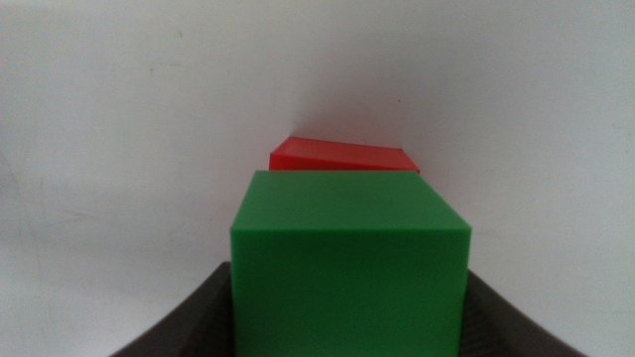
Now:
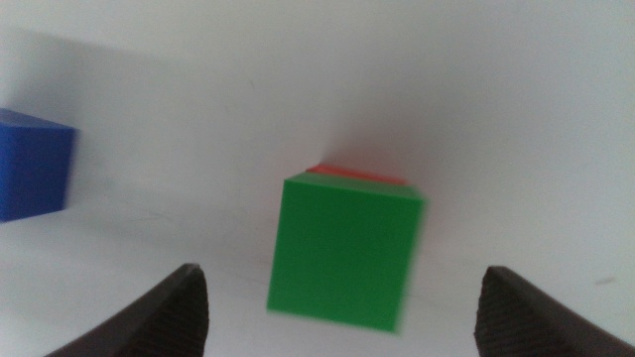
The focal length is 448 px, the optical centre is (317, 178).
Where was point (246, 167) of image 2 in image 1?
[185, 139]
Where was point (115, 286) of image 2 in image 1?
[42, 306]
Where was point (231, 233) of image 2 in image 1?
[179, 228]
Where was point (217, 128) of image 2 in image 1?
[137, 89]
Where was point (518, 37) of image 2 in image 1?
out of view
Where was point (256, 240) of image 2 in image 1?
[212, 234]
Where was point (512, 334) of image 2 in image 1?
on the gripper
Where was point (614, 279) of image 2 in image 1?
out of view
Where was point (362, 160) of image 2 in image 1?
[342, 115]
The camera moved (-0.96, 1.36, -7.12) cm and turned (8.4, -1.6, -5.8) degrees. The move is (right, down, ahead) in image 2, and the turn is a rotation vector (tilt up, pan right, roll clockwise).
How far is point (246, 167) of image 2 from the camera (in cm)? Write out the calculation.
Same point in image 1: (185, 139)
Lens distortion: small
Corrected for the turn = (185, 139) rotated by (-8.4, 1.6, 5.8) degrees = (200, 192)
Disparity in x = 200 - 246 = -46 px
Pixels from centre = 200 - 317 = -117 px
Depth = (focal length * move right - pixels from centre * move ahead) / disparity = (448 * (-0.96) - (-117) * (-7.12)) / (-46) = (-430.08 - 833.04) / (-46) = -1263.12 / (-46) = 27.5 cm
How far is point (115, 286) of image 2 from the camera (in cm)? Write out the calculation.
Same point in image 1: (42, 306)
Lens distortion: small
Corrected for the turn = (42, 306) rotated by (-8.4, 1.6, 5.8) degrees = (31, 348)
Disparity in x = 31 - 115 = -84 px
Pixels from centre = 31 - 317 = -286 px
Depth = (focal length * move right - pixels from centre * move ahead) / disparity = (448 * (-0.96) - (-286) * (-7.12)) / (-84) = (-430.08 - 2036.32) / (-84) = -2466.4 / (-84) = 29.4 cm
